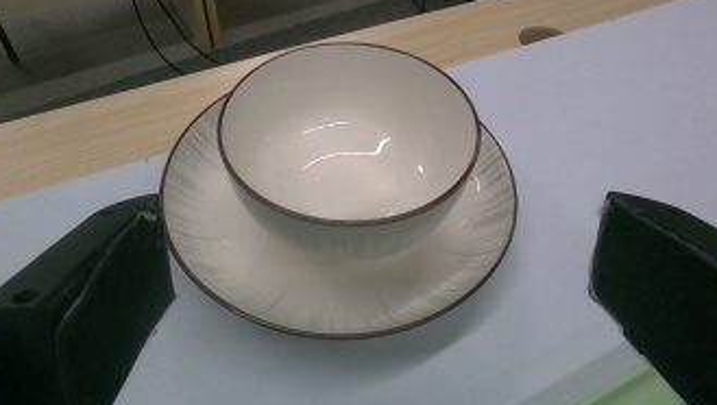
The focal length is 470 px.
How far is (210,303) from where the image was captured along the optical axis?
0.23 meters

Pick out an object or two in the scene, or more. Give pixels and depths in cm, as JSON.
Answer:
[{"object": "bowl", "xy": [349, 140], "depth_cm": 26.5}]

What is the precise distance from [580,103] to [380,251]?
0.22m

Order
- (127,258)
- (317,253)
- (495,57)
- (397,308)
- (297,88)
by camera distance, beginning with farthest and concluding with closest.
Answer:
1. (495,57)
2. (297,88)
3. (397,308)
4. (317,253)
5. (127,258)

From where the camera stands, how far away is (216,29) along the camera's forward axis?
135.2cm

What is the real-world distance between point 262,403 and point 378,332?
0.06 meters

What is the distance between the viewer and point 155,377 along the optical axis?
7.95 inches

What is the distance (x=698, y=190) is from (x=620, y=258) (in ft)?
0.84

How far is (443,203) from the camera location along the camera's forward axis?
0.616ft

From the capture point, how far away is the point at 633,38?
0.39 metres

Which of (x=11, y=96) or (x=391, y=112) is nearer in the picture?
(x=391, y=112)

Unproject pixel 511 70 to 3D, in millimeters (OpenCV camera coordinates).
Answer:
(112, -97, 351)

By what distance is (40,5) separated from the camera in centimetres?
109.6

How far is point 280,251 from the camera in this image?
241 mm

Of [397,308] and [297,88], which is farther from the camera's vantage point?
[297,88]

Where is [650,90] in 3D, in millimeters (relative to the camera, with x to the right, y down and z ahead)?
(209, -81, 347)

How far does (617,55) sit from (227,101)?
311 millimetres

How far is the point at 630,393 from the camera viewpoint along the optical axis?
211 millimetres
